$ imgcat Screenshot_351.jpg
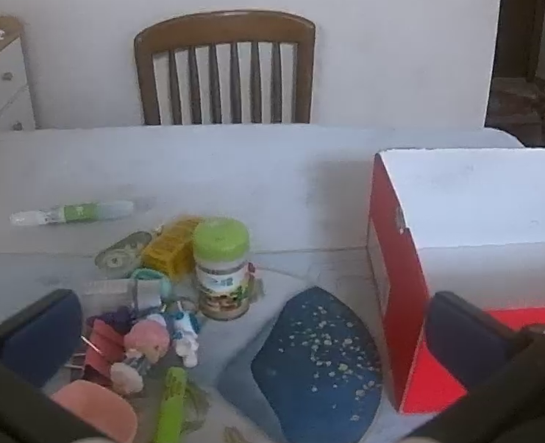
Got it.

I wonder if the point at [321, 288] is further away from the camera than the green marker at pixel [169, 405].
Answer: Yes.
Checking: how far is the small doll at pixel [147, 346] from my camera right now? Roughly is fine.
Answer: Depth: 400 millimetres.
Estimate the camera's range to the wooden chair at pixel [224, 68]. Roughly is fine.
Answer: It's 1378 millimetres away.
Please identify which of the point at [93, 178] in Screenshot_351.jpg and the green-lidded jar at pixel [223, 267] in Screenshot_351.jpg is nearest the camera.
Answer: The green-lidded jar at pixel [223, 267] in Screenshot_351.jpg, I think.
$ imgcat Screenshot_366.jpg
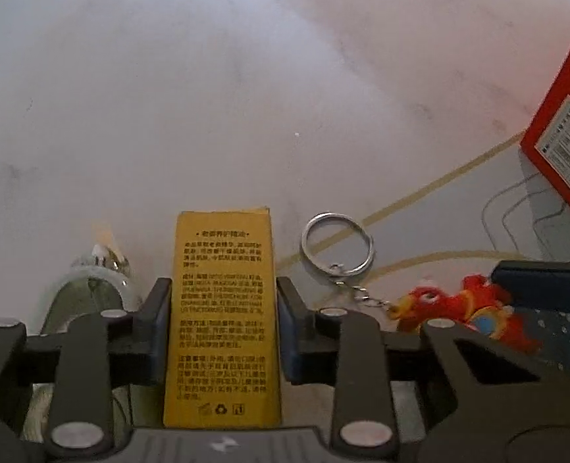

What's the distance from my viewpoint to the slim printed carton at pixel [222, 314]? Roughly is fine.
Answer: The camera is 134 millimetres from the slim printed carton at pixel [222, 314].
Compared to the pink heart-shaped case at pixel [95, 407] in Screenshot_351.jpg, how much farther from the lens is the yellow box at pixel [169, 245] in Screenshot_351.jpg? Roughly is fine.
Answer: It's 142 millimetres farther away.
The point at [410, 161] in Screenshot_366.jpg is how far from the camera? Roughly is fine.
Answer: The camera is 229 millimetres from the point at [410, 161] in Screenshot_366.jpg.
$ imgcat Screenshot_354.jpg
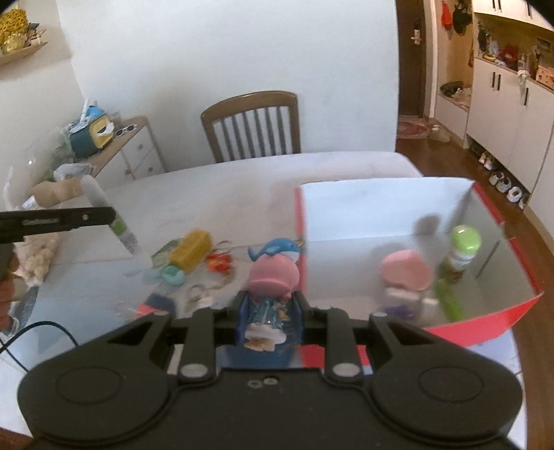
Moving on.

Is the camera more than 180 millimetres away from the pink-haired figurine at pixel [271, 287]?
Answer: No.
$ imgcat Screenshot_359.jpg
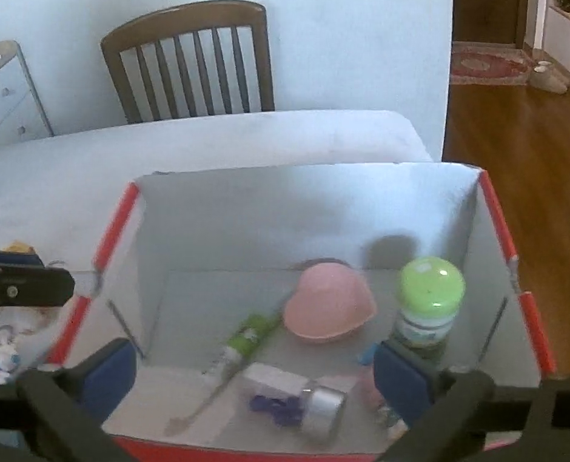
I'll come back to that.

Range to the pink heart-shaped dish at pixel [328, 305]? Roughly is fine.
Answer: Looks like 349 millimetres.
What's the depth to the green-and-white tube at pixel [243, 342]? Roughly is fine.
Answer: That's 336 millimetres.
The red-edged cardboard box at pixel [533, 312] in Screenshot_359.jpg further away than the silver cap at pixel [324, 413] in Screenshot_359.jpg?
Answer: No.
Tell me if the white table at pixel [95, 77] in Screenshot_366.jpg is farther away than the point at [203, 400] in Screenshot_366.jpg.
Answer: Yes.
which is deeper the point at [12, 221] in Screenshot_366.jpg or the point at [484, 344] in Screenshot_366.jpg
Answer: It's the point at [12, 221] in Screenshot_366.jpg.
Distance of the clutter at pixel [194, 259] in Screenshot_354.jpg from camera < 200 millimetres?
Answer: No.
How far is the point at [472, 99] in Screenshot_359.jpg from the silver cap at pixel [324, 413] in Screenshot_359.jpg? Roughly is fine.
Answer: Close to 2258 millimetres.
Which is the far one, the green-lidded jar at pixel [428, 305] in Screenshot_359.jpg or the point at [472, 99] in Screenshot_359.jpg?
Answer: That's the point at [472, 99] in Screenshot_359.jpg.
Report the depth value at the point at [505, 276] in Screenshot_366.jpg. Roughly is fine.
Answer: The depth is 165 millimetres.
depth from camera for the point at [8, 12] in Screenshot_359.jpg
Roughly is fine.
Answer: 1068 millimetres or so.
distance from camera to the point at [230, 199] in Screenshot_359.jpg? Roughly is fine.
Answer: Looks like 361 millimetres.
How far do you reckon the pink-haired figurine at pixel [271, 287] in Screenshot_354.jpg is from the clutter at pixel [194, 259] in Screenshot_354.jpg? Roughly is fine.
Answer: They're about 302 millimetres apart.
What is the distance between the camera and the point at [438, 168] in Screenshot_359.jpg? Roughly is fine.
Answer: Depth: 328 millimetres.
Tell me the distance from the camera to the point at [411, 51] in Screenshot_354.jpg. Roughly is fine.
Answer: About 1948 millimetres.
